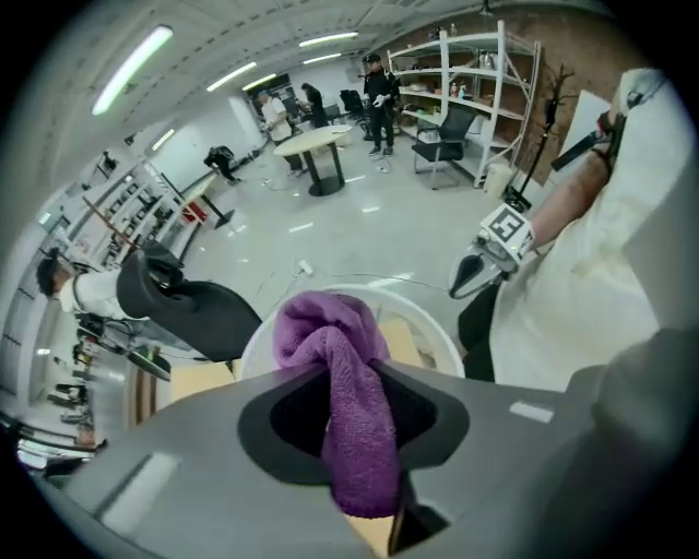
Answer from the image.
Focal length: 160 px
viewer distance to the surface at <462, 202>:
162.9 centimeters
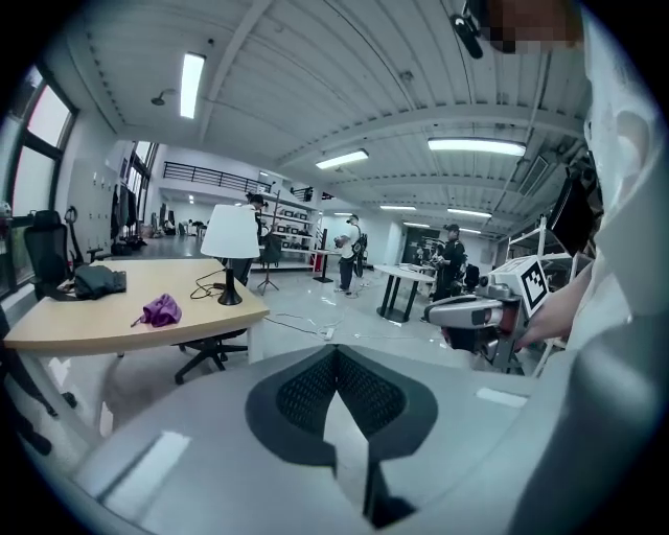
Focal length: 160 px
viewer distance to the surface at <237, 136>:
231.7 centimeters
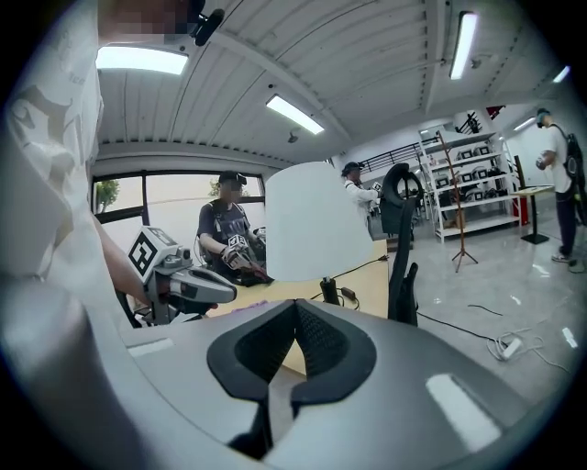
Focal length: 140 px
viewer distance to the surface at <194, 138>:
175.6 centimeters
